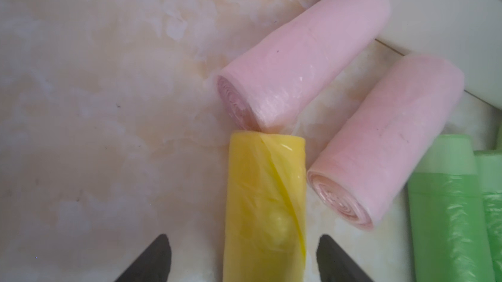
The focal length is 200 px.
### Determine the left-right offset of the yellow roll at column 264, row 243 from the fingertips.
It comes to 11 mm right.

